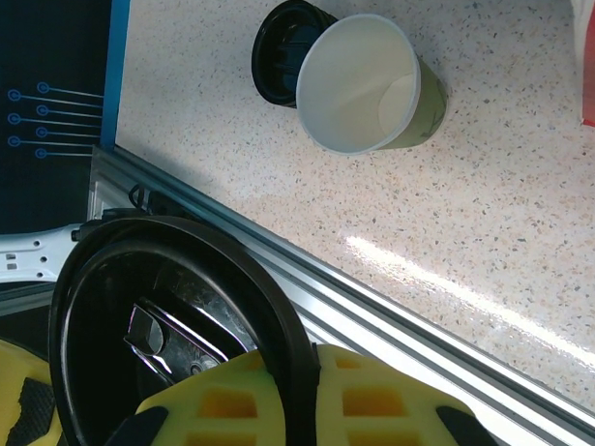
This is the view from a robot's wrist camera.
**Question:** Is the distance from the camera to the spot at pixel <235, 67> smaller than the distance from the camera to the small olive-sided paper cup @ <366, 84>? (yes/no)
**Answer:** No.

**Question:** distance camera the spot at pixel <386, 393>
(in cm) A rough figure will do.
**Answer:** 7

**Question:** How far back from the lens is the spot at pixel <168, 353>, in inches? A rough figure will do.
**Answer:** 4

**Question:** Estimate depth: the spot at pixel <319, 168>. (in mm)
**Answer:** 396

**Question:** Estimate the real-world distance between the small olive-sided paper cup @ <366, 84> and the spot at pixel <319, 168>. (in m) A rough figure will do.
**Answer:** 0.10

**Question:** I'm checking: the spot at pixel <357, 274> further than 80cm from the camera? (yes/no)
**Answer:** No.

